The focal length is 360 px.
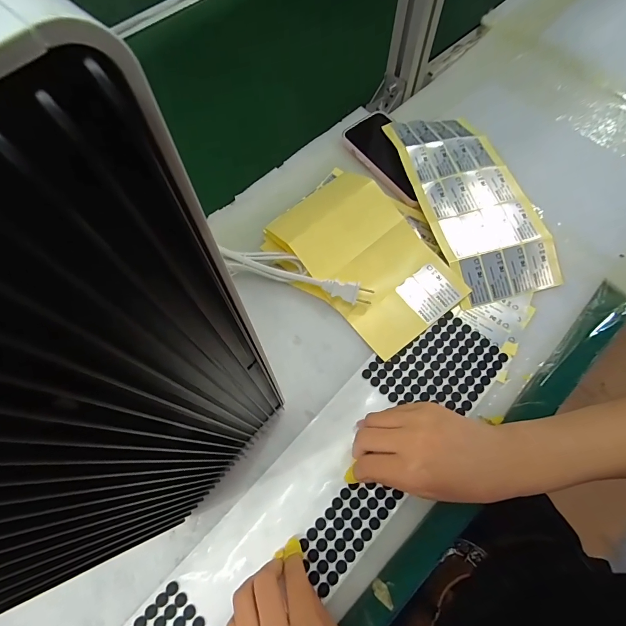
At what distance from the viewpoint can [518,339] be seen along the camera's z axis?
1.256 ft

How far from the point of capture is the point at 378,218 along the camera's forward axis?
1.323ft

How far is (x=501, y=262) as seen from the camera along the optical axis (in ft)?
1.320

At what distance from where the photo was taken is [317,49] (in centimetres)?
59.8

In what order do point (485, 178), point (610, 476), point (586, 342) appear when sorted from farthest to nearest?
point (485, 178)
point (586, 342)
point (610, 476)

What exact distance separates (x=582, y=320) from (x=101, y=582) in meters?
0.531

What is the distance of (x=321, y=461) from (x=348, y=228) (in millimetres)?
242

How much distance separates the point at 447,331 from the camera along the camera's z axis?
1.268 ft

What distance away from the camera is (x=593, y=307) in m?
0.399

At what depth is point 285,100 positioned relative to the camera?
64.8cm

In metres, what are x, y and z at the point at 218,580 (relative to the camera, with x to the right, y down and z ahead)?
(-0.080, 0.225, 0.305)

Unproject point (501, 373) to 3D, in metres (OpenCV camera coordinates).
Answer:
(0.193, 0.062, 0.370)

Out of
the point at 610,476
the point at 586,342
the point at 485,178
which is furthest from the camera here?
the point at 485,178

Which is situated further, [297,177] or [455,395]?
[297,177]

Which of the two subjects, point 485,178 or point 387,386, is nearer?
point 387,386

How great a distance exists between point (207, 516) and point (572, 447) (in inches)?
12.55

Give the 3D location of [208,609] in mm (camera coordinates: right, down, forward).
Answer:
(-86, 244, 298)

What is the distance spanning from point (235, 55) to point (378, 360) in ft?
1.966

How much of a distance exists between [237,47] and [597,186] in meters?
0.599

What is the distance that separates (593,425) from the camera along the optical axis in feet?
0.987

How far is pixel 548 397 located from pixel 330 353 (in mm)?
228

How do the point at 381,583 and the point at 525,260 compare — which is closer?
the point at 381,583

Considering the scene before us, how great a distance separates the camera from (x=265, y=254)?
39.4 cm
